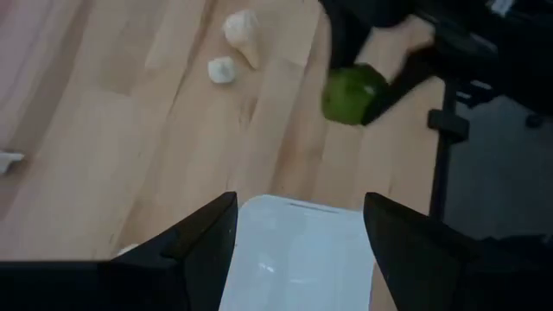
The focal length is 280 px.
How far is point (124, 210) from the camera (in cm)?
28.9
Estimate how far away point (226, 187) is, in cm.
31.0
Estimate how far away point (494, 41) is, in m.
0.129
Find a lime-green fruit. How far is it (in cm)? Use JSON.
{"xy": [356, 82], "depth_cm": 19.2}
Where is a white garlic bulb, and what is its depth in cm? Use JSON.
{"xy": [221, 68], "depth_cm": 31.3}
